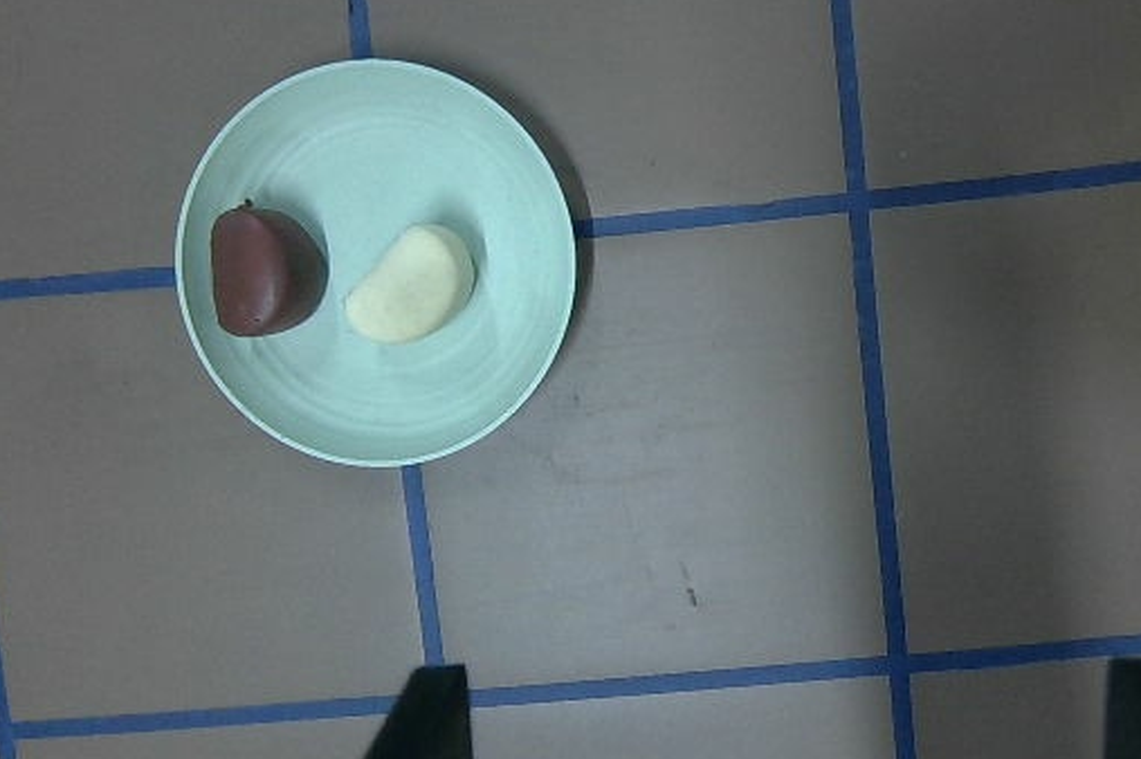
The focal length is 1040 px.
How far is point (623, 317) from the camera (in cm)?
53.4
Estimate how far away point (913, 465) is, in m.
0.532
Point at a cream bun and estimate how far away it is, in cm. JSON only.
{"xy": [412, 284], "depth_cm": 49.5}
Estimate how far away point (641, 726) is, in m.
0.547
